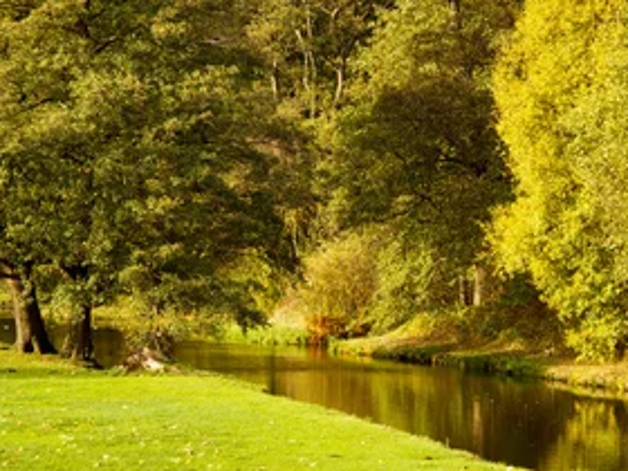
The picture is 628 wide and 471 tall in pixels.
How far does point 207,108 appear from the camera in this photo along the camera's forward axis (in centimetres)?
4114

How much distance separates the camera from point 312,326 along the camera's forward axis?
198 ft

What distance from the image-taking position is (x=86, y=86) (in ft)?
131

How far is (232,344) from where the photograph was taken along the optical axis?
2433 inches

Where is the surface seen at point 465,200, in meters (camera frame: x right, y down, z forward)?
(6.70, -1.54, 51.28)

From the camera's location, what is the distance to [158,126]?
40.2 m

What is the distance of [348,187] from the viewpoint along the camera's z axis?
52.6 m

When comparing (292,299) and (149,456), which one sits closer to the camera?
(149,456)

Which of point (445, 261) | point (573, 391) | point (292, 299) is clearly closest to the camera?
point (573, 391)

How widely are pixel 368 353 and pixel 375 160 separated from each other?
8925mm

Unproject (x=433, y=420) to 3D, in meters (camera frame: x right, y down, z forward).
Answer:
(3.28, 5.05, 31.81)

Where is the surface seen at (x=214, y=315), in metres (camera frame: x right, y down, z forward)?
(-3.29, 2.63, 39.01)

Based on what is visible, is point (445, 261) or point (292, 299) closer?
point (445, 261)

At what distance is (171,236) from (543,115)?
1415 centimetres

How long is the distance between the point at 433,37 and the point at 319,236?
15.7 m

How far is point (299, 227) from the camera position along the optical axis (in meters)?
70.5

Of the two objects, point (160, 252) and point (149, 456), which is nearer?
point (149, 456)

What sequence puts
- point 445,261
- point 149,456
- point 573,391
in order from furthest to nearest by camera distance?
point 445,261
point 573,391
point 149,456

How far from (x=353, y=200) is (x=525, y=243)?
11803 mm

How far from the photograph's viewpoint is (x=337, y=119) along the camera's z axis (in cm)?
5452

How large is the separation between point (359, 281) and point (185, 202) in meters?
20.2

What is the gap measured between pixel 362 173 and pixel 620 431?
82.5ft

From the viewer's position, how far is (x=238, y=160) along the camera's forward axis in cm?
4317
